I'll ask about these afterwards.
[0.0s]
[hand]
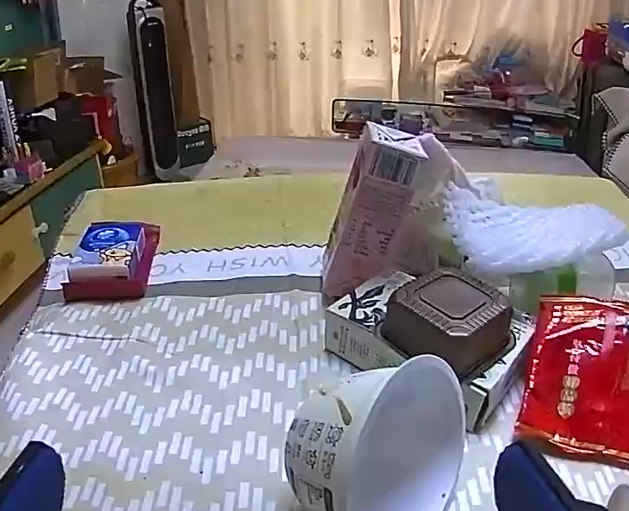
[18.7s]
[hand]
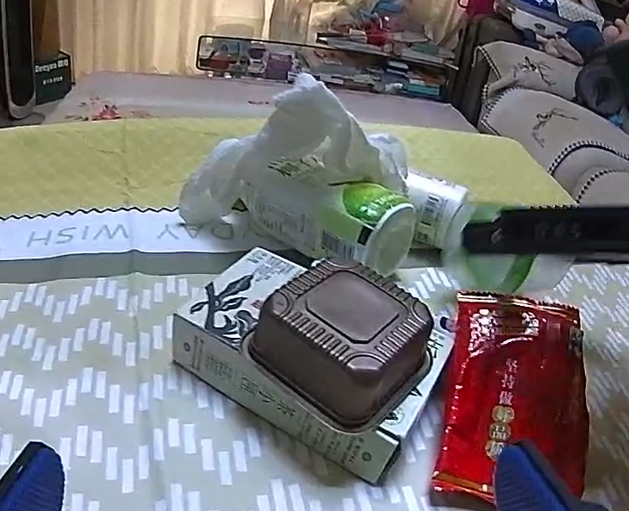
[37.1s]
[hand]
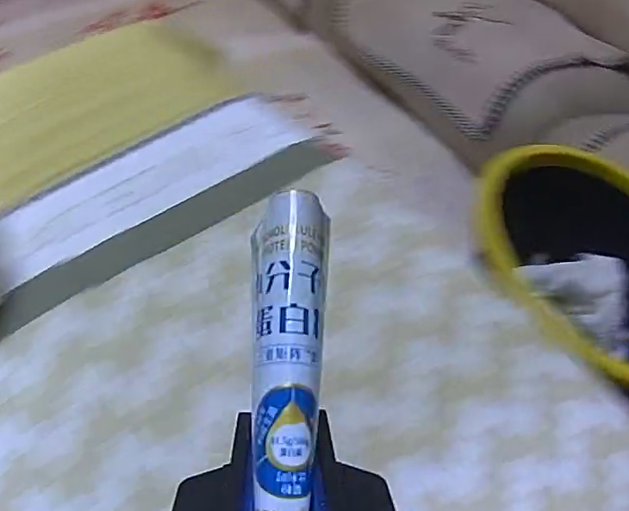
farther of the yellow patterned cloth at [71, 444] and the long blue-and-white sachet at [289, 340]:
The yellow patterned cloth.
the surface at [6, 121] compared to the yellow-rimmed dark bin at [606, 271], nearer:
The surface at [6, 121].
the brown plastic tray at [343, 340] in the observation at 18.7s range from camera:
0.196m.
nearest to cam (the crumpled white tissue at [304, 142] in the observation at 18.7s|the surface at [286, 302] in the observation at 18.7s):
The surface at [286, 302] in the observation at 18.7s.
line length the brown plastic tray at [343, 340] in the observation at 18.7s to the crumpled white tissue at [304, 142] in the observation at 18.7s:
0.142m.
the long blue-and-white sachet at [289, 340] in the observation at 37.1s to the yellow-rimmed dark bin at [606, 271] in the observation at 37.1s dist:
0.430m.
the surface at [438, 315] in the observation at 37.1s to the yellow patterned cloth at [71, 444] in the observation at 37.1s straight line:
0.170m.
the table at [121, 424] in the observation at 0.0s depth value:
0.282m.
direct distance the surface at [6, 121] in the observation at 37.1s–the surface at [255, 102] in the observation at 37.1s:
0.157m.
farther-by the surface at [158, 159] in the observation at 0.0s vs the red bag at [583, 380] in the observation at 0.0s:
2.210m.
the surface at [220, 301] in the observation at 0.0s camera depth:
0.394m.
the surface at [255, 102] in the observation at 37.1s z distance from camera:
0.322m.
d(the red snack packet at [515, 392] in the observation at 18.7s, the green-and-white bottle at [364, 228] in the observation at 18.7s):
0.119m.
